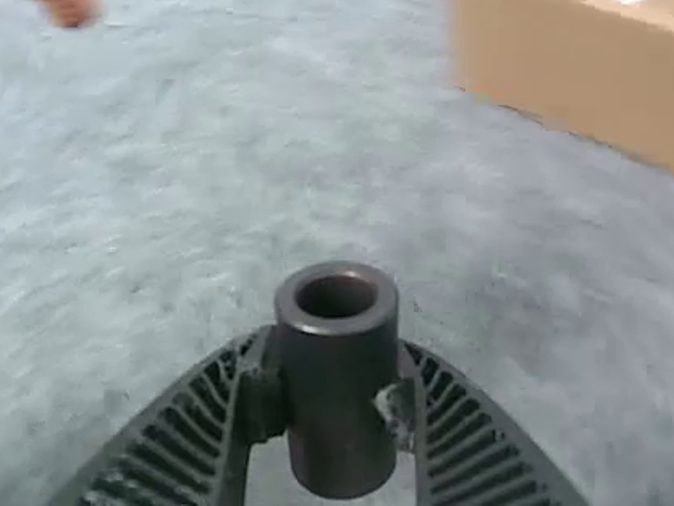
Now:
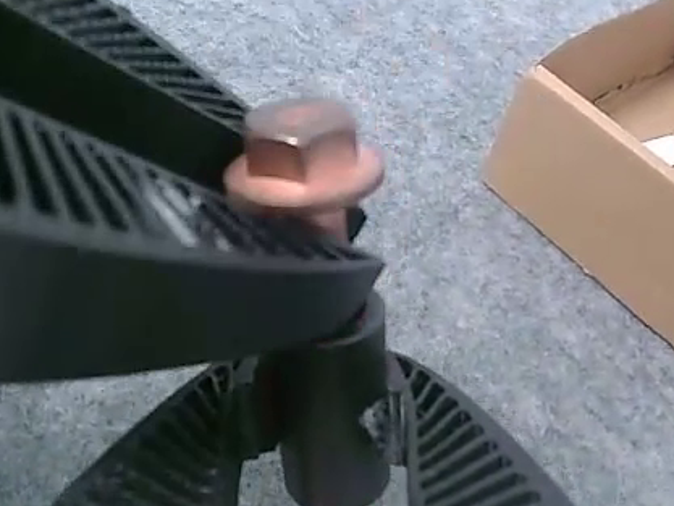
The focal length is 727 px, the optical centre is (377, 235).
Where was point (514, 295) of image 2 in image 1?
[517, 183]
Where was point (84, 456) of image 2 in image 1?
hidden
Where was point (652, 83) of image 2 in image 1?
out of view
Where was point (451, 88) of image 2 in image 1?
[398, 6]
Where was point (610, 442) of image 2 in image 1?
[653, 293]
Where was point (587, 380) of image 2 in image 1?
[614, 241]
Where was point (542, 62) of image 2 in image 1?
out of view
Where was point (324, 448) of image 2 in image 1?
moved
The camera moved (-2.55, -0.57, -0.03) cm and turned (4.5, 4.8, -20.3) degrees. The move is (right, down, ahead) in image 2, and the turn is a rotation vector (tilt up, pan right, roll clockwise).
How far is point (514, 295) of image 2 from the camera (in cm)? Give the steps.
Match in image 1: (517, 183)
Lens distortion: small
Without the rotation = (517, 183) rotated by (-4.5, -4.8, 20.3) degrees = (455, 280)
Disparity in x = 455 − 514 = -59 px
Pixels from centre = 455 − 377 = 78 px
Depth = (focal length × move right − pixels from centre × move ahead) / disparity = (727 × (-2.55) − 78 × (-0.03)) / (-59) = (-1853.85 − (-2.34)) / (-59) = -1851.51 / (-59) = 31.4 cm
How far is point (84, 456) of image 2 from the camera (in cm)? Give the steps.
Match in image 1: hidden, so can't triangulate
Estimated depth ≈ 23.4 cm
